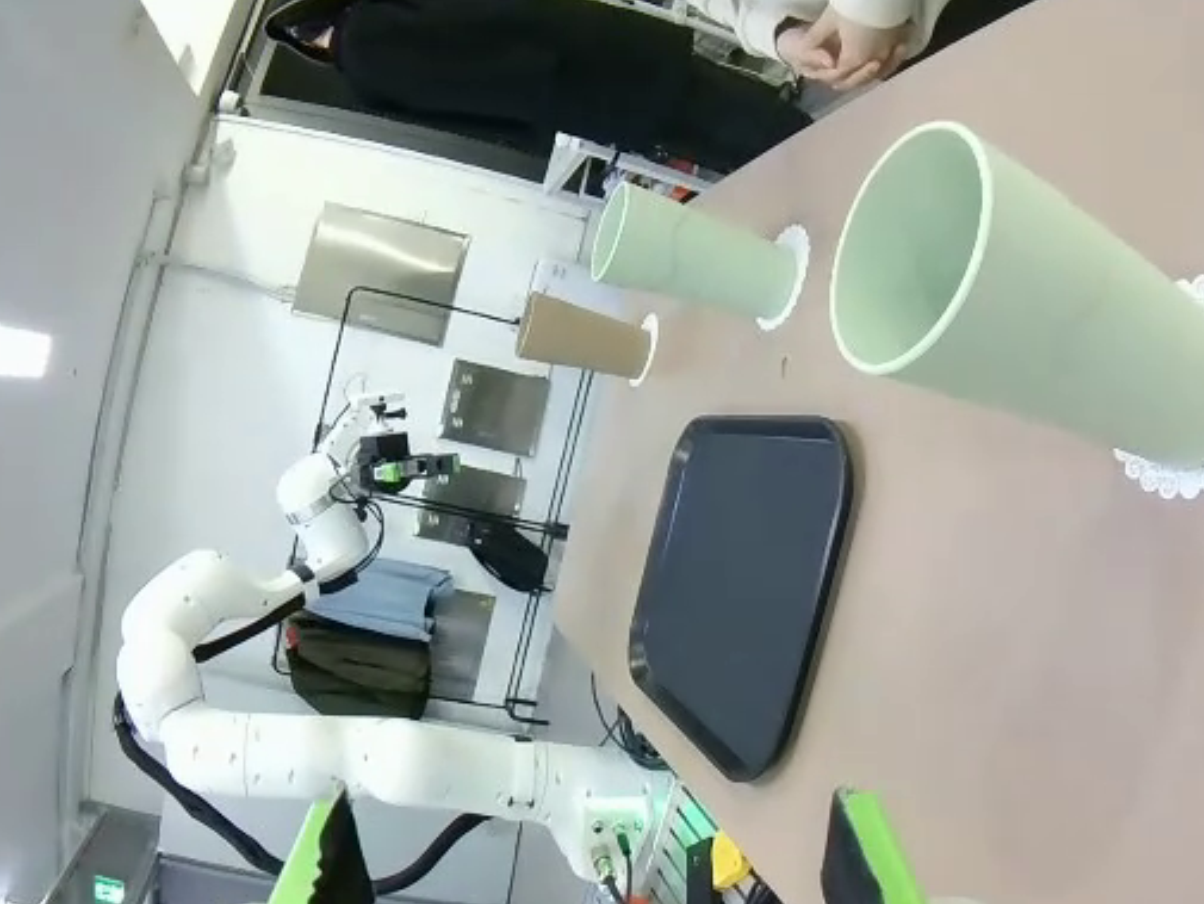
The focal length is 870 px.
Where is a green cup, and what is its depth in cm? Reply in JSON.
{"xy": [663, 246], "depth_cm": 64.2}
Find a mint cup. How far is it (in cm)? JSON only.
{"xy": [983, 289], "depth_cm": 21.5}
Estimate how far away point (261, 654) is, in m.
4.182
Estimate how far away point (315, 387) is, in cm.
399.6
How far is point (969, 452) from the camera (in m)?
0.434
